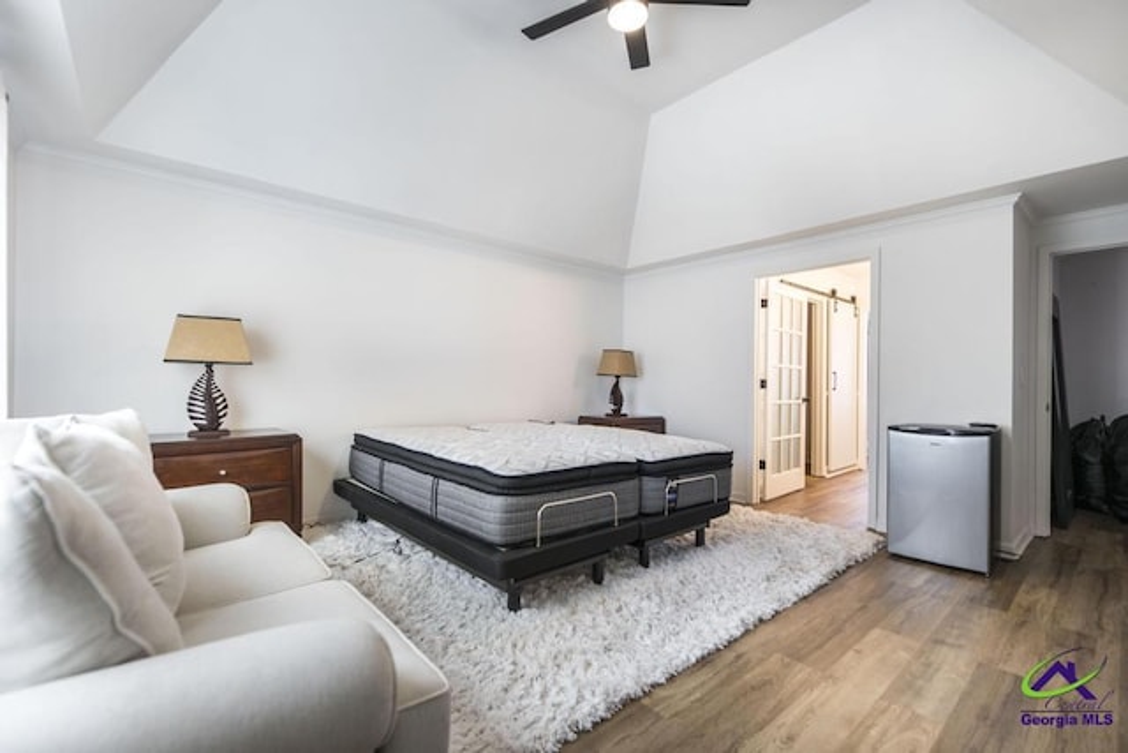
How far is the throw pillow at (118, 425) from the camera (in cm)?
150.2
